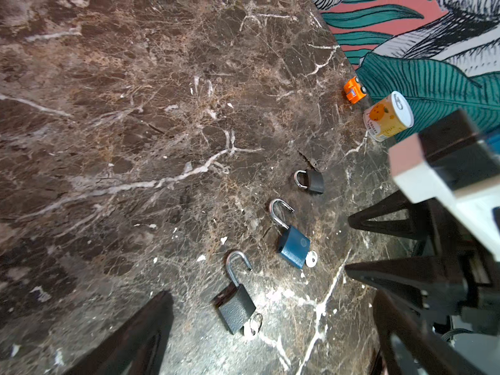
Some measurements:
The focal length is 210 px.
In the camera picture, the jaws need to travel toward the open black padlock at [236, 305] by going down.
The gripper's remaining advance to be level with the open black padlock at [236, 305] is 7.2 cm.
